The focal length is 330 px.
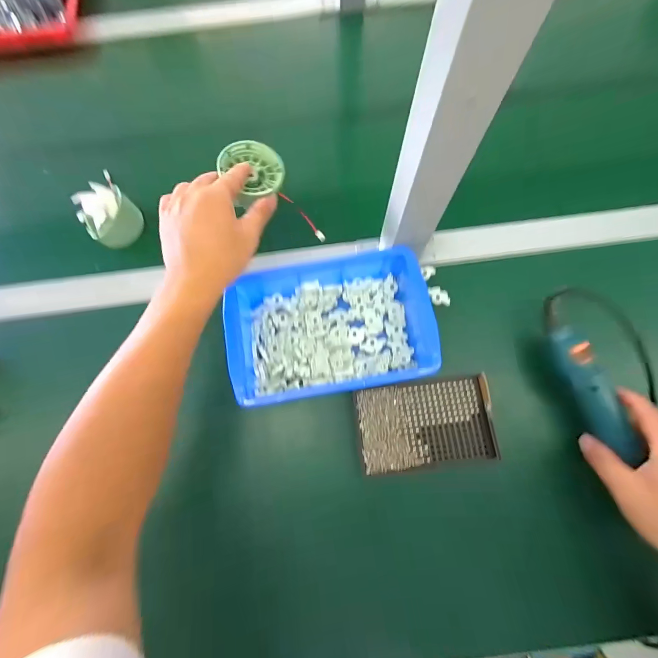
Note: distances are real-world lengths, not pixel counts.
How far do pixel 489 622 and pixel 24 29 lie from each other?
1.012 metres

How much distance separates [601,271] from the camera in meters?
0.761

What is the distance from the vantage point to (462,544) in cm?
41.0

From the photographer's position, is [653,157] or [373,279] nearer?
[373,279]

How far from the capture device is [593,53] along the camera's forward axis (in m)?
1.286

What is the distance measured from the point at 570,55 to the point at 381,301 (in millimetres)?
1695

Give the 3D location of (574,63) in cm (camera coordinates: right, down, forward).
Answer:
(99.6, -107.8, 133.9)

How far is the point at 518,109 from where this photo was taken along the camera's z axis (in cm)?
89.0

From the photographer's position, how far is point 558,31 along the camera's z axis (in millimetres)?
1294

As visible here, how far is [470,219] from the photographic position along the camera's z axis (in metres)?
1.099

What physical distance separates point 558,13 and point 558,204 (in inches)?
38.57

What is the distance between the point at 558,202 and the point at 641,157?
0.644ft

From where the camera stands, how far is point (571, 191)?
2.743ft

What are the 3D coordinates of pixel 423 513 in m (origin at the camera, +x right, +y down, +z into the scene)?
(0.125, 0.243, 0.435)

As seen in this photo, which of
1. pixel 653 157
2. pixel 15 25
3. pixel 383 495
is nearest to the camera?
pixel 383 495

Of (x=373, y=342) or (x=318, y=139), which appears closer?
(x=373, y=342)

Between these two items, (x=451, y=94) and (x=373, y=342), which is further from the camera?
(x=373, y=342)

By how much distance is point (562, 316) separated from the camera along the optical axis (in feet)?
1.141

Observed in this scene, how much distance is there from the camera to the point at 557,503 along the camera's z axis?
0.365 meters

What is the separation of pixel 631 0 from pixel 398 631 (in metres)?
1.878

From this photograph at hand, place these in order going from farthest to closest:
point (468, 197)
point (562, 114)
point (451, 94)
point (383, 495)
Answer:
point (468, 197), point (562, 114), point (383, 495), point (451, 94)

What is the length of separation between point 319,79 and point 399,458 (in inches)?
29.18

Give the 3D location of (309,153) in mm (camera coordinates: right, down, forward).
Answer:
(-44, -399, 752)
